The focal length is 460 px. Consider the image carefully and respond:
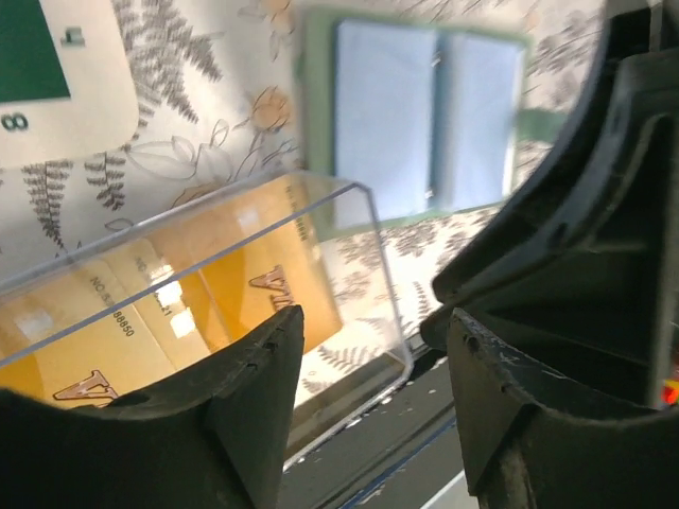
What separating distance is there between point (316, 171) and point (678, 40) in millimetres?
151

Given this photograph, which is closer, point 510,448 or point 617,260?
point 510,448

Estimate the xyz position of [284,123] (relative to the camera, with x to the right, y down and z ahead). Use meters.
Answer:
(-0.024, -0.058, 0.206)

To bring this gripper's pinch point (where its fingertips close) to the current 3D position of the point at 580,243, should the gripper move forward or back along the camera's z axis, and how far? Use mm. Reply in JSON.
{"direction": "back", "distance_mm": 40}

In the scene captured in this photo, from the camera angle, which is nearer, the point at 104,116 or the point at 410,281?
the point at 104,116

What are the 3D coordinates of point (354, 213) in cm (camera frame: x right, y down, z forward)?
(0.9, -2.1, 24.1)

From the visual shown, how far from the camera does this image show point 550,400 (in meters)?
0.071

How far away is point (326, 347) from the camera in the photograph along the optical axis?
0.254 m

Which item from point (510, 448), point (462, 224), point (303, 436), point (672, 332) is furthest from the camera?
point (462, 224)

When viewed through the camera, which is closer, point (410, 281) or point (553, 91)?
point (410, 281)

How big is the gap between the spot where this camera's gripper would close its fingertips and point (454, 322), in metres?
0.032

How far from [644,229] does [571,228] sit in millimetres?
16

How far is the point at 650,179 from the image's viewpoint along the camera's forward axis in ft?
0.317

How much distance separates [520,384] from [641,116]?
0.056 m

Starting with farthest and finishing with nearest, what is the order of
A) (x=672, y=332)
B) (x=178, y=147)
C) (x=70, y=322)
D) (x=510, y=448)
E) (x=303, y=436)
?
(x=303, y=436)
(x=178, y=147)
(x=70, y=322)
(x=672, y=332)
(x=510, y=448)

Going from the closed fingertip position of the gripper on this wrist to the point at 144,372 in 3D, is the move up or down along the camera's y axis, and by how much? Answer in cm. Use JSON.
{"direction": "down", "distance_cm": 2.6}

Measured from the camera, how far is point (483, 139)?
0.917 ft

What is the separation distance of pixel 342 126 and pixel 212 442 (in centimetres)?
18.0

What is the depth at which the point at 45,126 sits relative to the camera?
0.523 feet

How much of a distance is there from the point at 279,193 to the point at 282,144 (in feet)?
0.072

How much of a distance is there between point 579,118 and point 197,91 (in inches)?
5.48

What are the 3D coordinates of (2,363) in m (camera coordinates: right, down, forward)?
(-0.108, 0.035, 0.155)

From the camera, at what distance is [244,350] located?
105mm

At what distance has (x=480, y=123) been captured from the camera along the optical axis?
0.274m

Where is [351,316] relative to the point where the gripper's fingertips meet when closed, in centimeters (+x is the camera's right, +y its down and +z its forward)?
(-0.4, 1.5, 11.0)

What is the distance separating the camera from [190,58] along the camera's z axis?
0.586ft

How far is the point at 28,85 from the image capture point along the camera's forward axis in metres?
0.154
